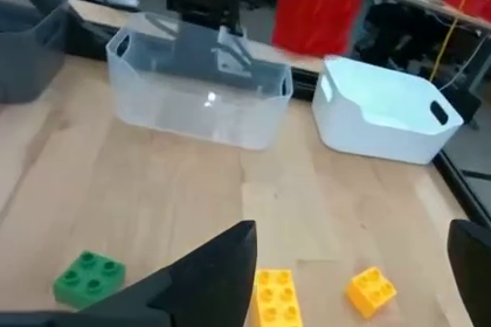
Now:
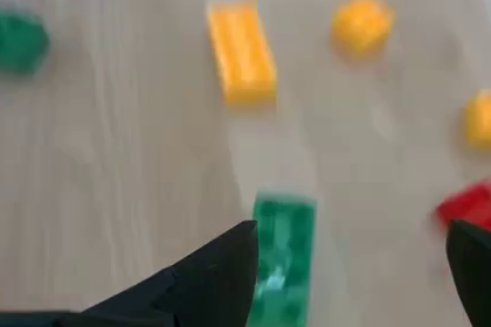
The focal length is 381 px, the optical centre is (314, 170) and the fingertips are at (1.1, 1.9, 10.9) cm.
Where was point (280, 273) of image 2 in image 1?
out of view
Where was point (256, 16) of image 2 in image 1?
[292, 283]
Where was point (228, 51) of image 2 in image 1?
[267, 314]
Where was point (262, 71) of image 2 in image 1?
out of view
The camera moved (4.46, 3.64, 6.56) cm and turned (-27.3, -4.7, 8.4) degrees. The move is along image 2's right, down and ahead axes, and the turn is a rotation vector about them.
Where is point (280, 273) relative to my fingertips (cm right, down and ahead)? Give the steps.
Match in image 1: out of view, so can't triangulate
Depth ≈ 16.5 cm
Right of the camera = (x - centre x) * depth / focal length = (280 - 314) * 16.5 / 381 = -1.5 cm
Down from the camera = (y - centre y) * depth / focal length = (273 - 170) * 16.5 / 381 = 4.5 cm
Offset = (right, down, depth) - fingertips = (-1.5, 4.5, 16.5) - (1.1, 1.9, 10.9) = (-2.6, 2.6, 5.6) cm
Would the fingertips close on that exact spot? no
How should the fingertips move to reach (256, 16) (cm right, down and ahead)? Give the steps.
Match in image 1: (292, 283)
Lens distortion: small
With the camera's turn undone = (292, 283) rotated by (27.3, 4.7, -8.4) degrees = (327, 98)
Parallax in y = 98 - 16 = 82 px
Pixels from centre = 98 - 170 = -72 px
Depth = (focal length * move down - pixels from centre * move ahead) / parallax = (381 * 3.64 - (-72) * 6.56) / 82 = (1386.84 - (-472.32)) / 82 = 1859.16 / 82 = 22.7 cm
Right of the camera = (x - centre x) * depth / focal length = (256 - 314) * 22.7 / 381 = -3.5 cm
Down from the camera = (y - centre y) * depth / focal length = (16 - 170) * 22.7 / 381 = -9.2 cm
Offset = (right, down, depth) - fingertips = (-3.5, -9.2, 22.7) - (1.1, 1.9, 10.9) = (-4.6, -11.1, 11.8) cm
Would the fingertips close on that exact spot? no
